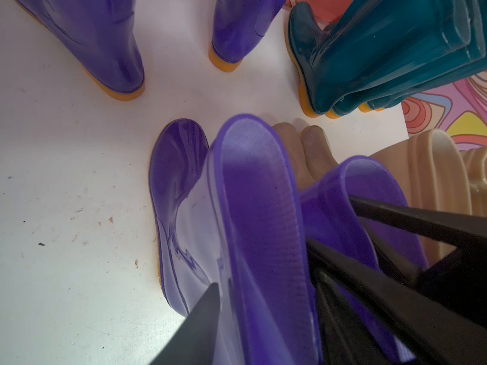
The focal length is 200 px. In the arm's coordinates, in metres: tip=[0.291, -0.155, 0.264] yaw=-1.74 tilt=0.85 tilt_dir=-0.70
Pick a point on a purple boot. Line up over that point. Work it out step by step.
Purple boot: pixel (91, 26)
Going straight down, the gripper lands at: (184, 251)
Offset right in the image ≈ -0.113 m
Offset up in the image ≈ 0.192 m
Image right, in the arm's axes = (cos(yaw), sin(yaw)) = (cos(-1.74), sin(-1.74)) = (-0.168, -0.986)
Image up, in the arm's axes = (-sin(yaw), cos(yaw)) = (0.986, -0.168)
Move = offset right × image right + offset up × image up = -0.113 × (-0.168, -0.986) + 0.192 × (0.986, -0.168) = (0.208, 0.079) m
New position = tip + move = (0.291, -0.155) + (0.208, 0.079) = (0.499, -0.076) m
Distance to move = √(0.208² + 0.079²) = 0.222 m
Lined up before moving (within 0.02 m)? 0.222 ≥ 0.02, so no
